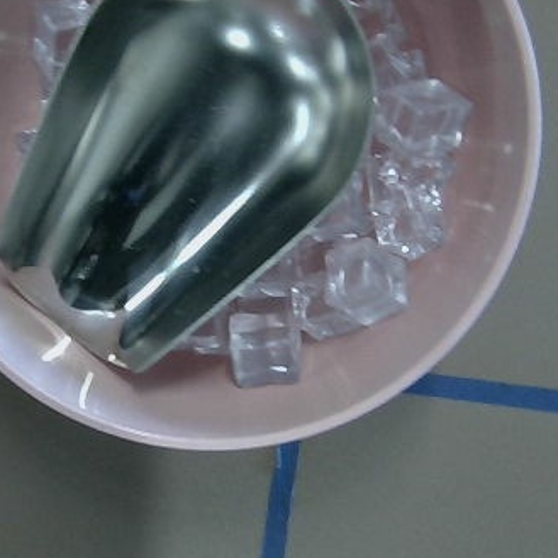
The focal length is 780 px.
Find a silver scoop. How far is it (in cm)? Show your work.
Pixel: (206, 131)
Opposite edges: (80, 39), (353, 167)
Apparent span = sqrt((353 - 80)^2 + (167 - 39)^2) = 302 px
True span ≈ 9.5 cm
Distance from the camera = focal length * true span / apparent span = 780 * 9.5 / 302 = 24.5 cm
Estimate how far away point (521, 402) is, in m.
0.333
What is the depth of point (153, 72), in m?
0.250
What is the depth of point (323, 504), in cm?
33.8
